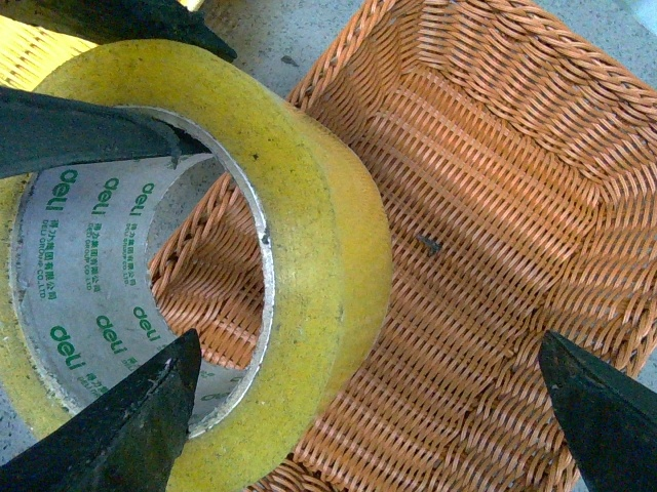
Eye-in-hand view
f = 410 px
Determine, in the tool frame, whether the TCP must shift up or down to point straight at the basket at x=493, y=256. down
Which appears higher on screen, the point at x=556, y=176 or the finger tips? the point at x=556, y=176
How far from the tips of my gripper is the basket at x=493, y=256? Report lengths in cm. 19.9 cm
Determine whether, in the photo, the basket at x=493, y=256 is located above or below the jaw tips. above
